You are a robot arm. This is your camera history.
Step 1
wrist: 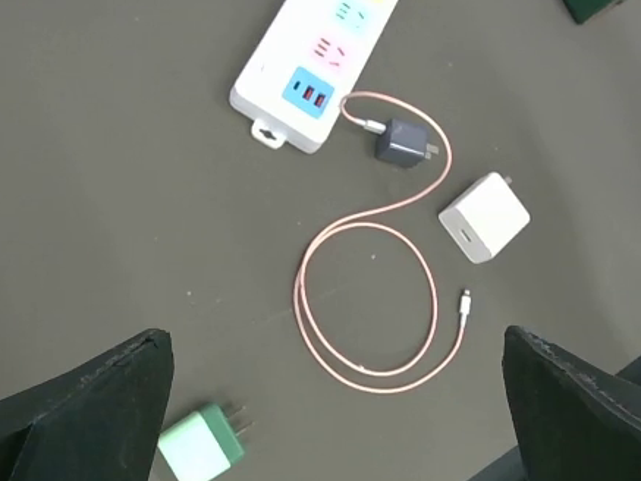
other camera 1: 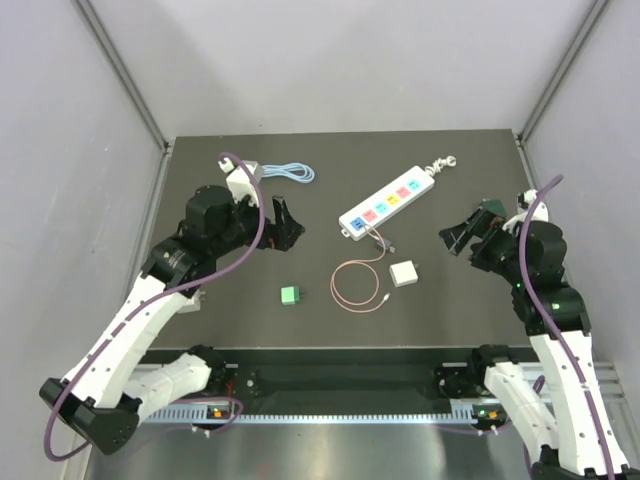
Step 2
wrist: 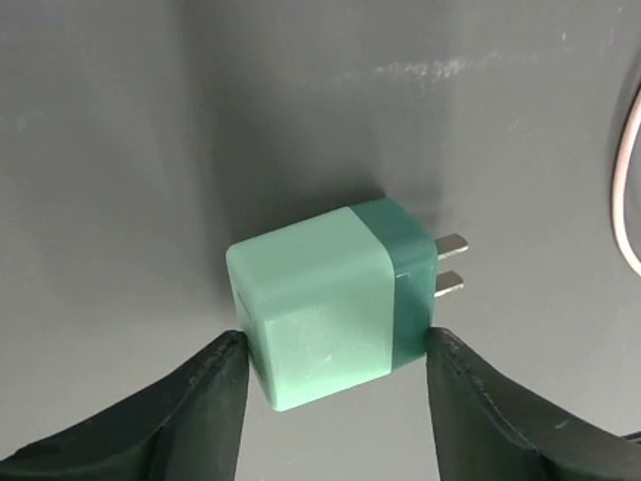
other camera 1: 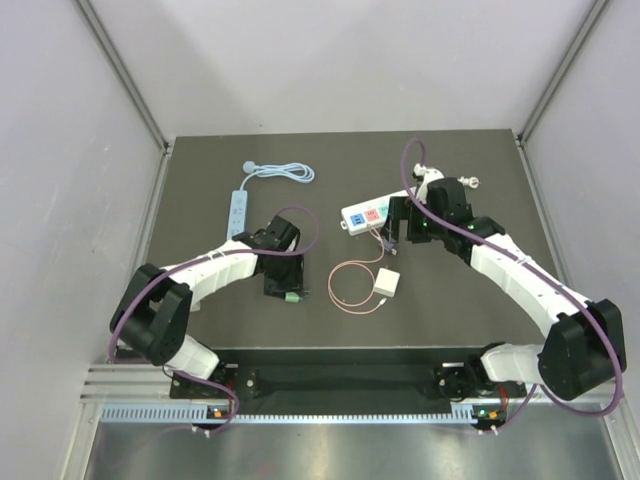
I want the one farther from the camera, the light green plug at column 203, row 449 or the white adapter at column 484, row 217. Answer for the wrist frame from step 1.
the white adapter
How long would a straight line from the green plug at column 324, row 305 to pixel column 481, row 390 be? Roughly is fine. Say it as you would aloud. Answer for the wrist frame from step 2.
four centimetres
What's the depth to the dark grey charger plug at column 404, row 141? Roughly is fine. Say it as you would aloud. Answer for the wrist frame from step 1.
forty-seven centimetres
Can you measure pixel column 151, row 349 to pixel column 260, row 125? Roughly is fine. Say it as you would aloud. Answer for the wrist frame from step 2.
seven centimetres
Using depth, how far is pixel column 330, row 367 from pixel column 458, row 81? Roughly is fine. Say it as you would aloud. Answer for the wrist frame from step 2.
seven centimetres
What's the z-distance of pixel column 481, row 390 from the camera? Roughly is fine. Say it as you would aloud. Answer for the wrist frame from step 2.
ten centimetres
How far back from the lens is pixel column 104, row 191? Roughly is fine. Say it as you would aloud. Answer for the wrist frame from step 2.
thirteen centimetres
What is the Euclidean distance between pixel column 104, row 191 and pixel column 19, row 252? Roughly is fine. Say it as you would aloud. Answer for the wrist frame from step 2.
three centimetres
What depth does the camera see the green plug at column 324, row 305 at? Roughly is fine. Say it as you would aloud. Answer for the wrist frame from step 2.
twelve centimetres
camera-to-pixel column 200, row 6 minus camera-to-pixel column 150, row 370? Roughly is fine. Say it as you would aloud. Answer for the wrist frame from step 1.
thirty-three centimetres
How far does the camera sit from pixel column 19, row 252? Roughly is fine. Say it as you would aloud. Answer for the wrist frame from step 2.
fourteen centimetres
